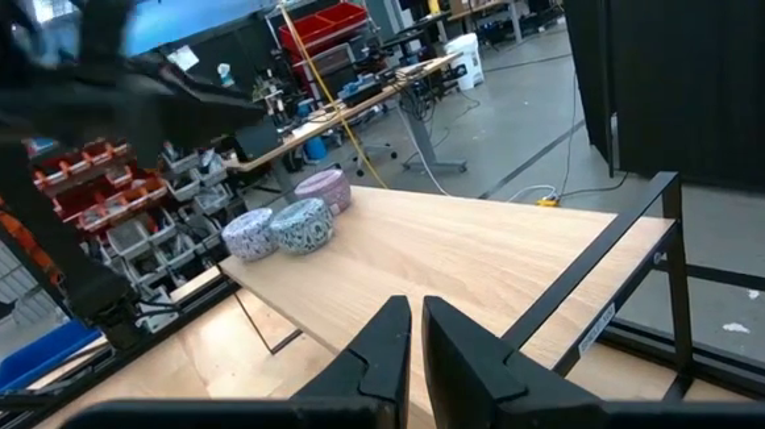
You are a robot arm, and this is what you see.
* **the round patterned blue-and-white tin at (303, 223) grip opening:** 2.4 inches.
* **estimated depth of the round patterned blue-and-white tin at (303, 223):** 16.4 inches.
